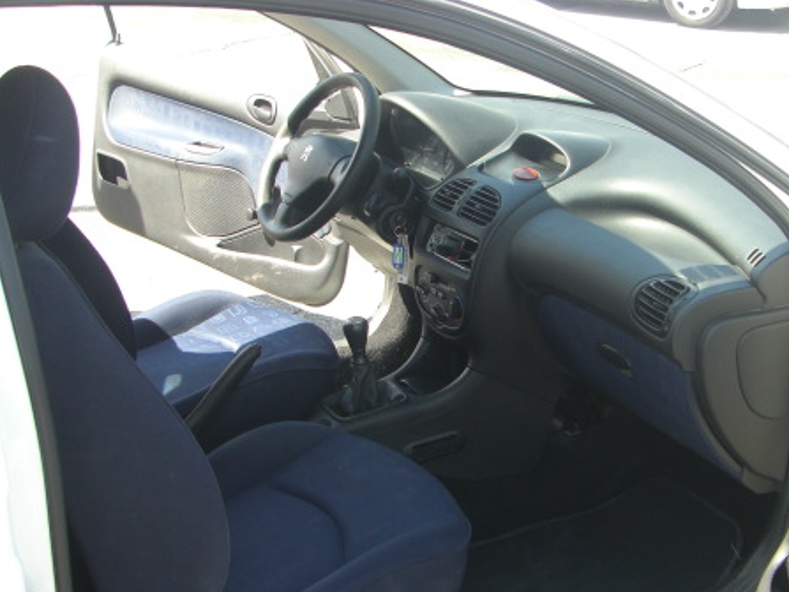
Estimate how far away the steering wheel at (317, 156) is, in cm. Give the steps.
Endpoints: (378, 92), (262, 233)
Physical size ≈ 35.7 cm
Size in pixels = √((378 - 262)² + (233 - 92)²) = 183 px
Focal length ≈ 1240 px
Depth = focal length × physical size / size in pixels = 1240 × 35.7 / 183 = 241.9 cm
